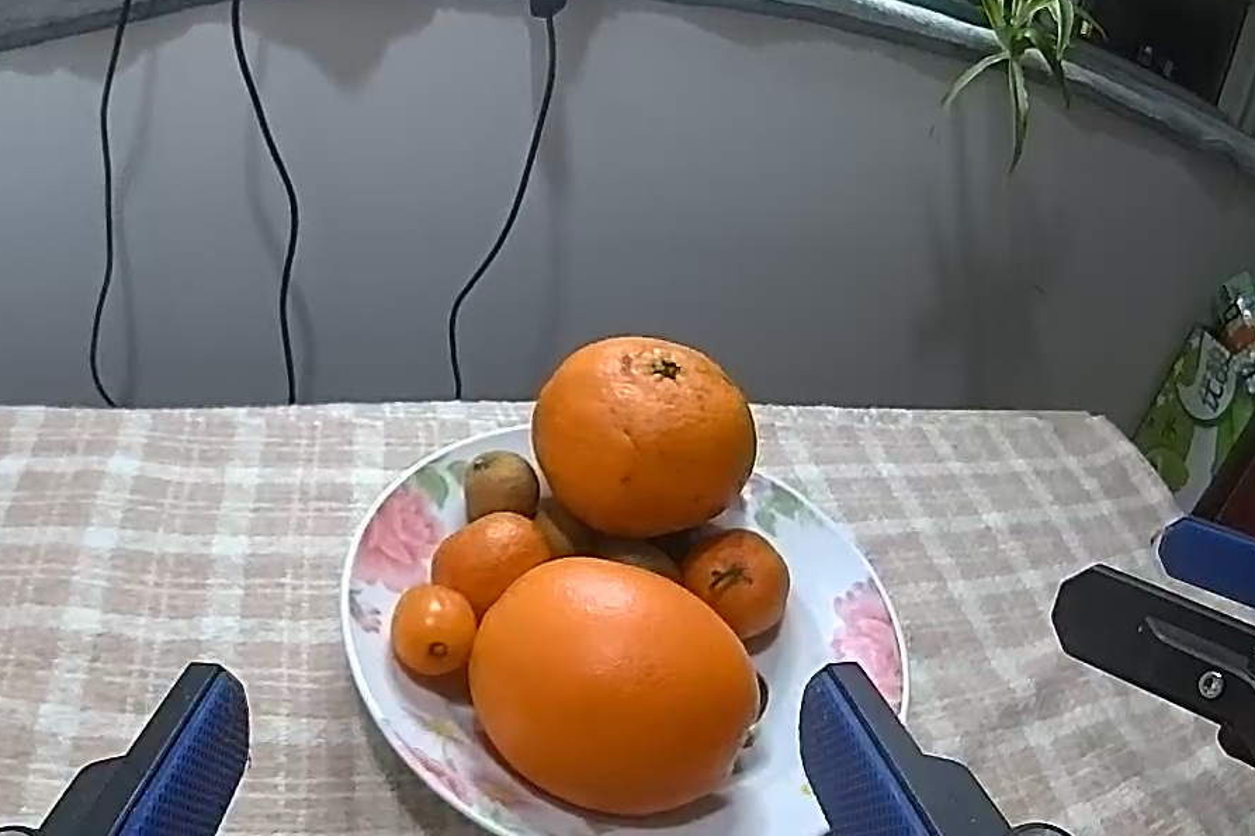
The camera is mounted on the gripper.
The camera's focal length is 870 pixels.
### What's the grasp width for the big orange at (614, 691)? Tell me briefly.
Something like 7.2 cm.

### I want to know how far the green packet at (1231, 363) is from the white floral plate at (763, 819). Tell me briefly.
About 80.3 cm.

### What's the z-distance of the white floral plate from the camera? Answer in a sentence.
The depth is 21.0 cm.

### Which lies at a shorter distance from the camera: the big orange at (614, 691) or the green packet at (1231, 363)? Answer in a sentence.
I'd say the big orange.

